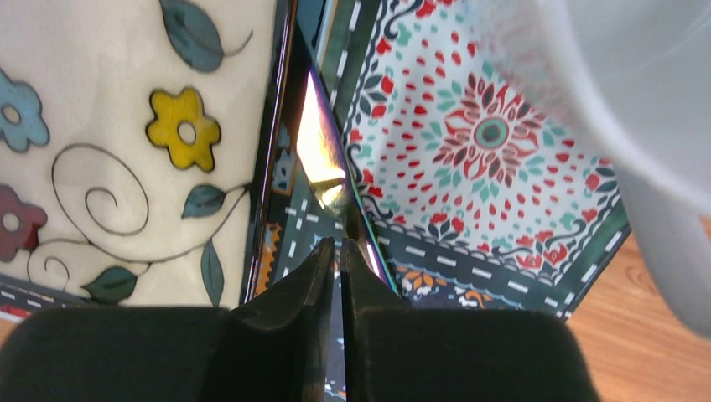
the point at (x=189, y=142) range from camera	6in
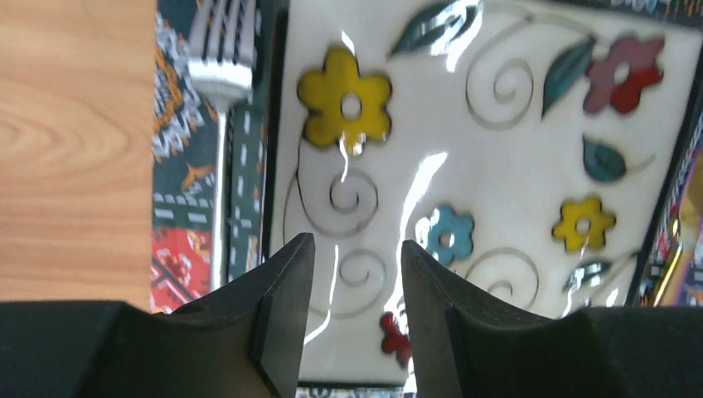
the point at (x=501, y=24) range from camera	7in
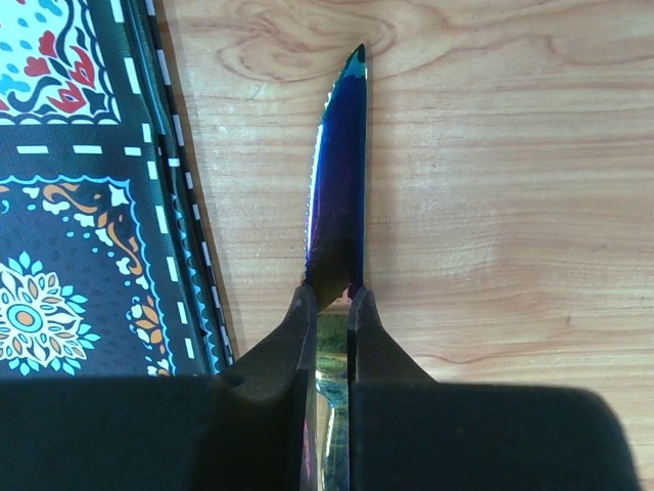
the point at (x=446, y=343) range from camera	6in
